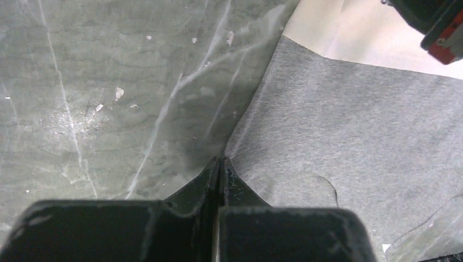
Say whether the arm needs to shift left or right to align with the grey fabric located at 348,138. right
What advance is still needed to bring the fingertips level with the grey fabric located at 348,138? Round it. About 4 centimetres along the axis.
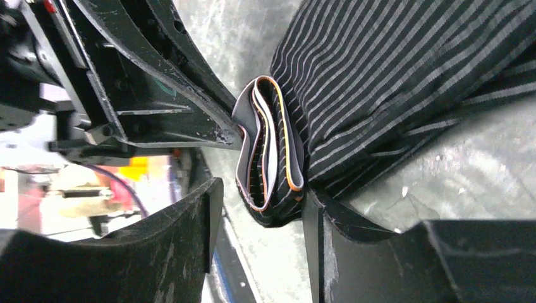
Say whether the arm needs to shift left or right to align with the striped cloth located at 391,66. right
